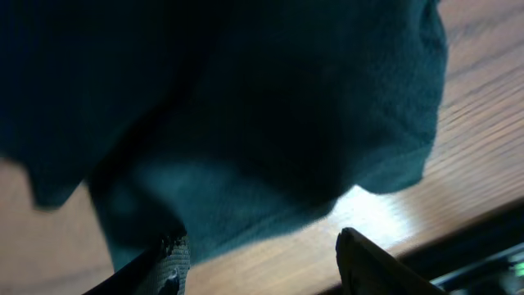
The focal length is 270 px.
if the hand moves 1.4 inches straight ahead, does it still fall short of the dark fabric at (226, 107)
No
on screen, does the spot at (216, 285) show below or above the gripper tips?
The spot at (216, 285) appears below the gripper tips in the image.
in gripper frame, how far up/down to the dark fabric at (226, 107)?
The TCP, moving up or down in the gripper's own frame to center on the dark fabric at (226, 107), needs to go 1.8 inches up.
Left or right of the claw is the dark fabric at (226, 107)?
Aligning the TCP with the dark fabric at (226, 107) requires a shift to the left.
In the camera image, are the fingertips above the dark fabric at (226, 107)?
No.
